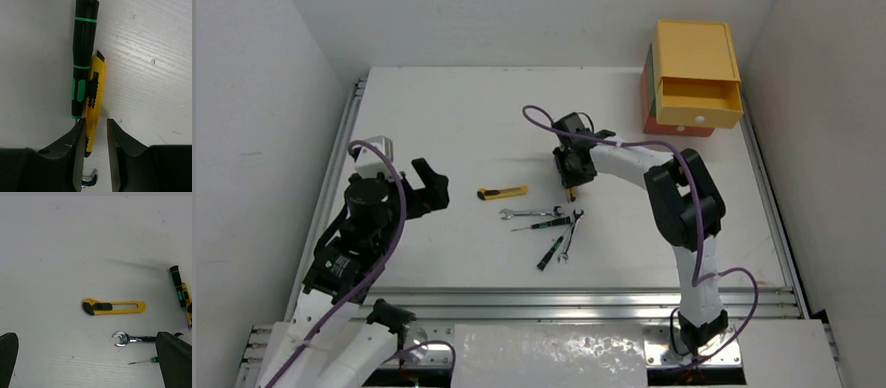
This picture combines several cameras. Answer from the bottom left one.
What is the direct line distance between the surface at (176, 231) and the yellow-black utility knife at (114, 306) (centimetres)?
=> roughly 26.9 cm
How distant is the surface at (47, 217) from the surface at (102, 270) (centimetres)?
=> roughly 15.3 cm
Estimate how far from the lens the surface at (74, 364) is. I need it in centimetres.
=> roughly 37.4 cm
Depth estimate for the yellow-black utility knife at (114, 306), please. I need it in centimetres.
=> roughly 43.7 cm
